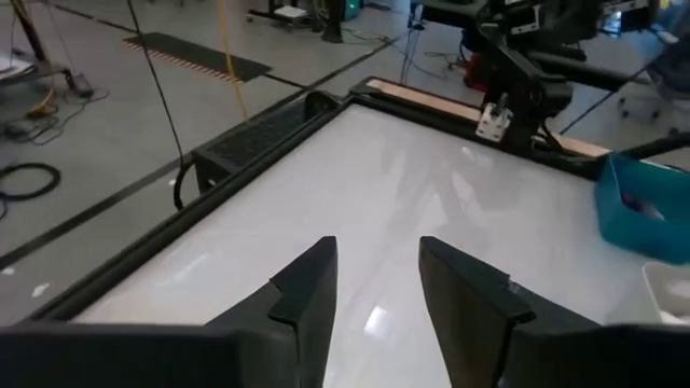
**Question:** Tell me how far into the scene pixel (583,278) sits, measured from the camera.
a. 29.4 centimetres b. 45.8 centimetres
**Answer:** b

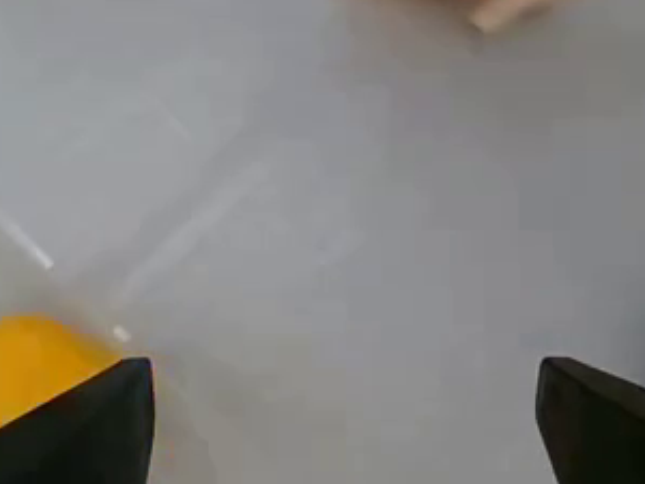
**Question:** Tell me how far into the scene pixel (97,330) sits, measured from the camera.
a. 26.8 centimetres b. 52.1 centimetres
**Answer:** a

